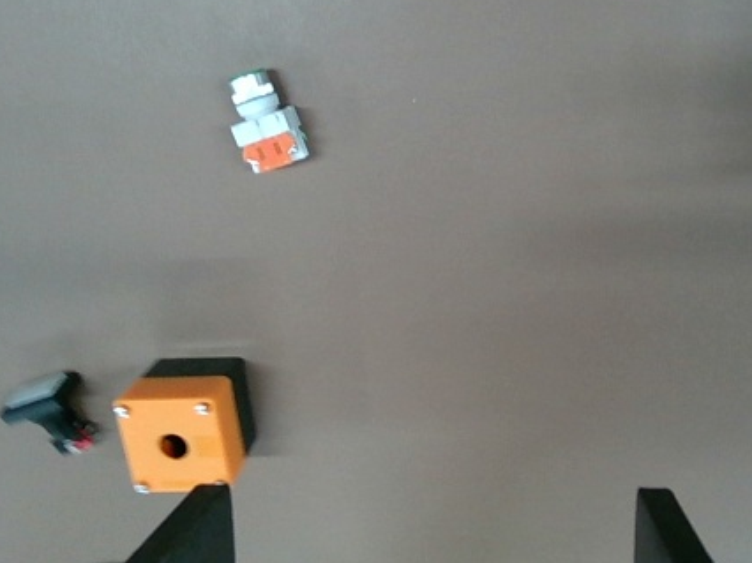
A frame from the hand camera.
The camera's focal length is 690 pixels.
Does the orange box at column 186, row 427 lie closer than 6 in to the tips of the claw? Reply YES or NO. NO
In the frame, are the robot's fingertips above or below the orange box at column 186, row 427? below
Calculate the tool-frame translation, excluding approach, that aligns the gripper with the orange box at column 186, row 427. 7.6 in to the left / 3.0 in down
